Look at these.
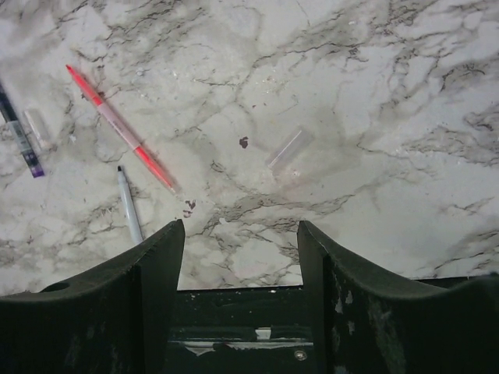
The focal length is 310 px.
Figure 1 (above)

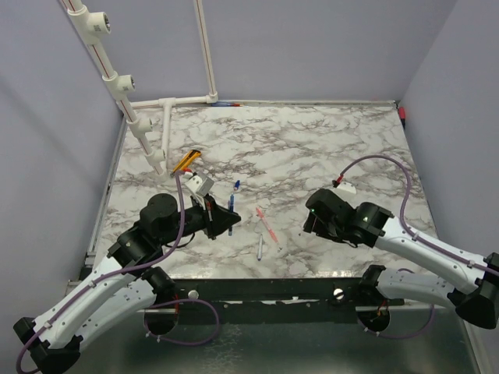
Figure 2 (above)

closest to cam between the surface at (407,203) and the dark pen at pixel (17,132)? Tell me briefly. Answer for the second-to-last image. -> The surface at (407,203), by the look of it.
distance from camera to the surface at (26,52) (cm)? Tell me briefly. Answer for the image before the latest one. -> Looks like 27.5 cm.
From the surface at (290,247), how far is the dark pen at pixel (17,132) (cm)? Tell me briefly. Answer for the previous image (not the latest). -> 28.8 cm
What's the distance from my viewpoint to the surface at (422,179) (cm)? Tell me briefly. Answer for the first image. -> About 22.7 cm from the camera.
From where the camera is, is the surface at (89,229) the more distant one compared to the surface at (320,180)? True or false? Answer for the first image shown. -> true
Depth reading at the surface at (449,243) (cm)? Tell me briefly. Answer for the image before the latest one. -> About 23.7 cm.
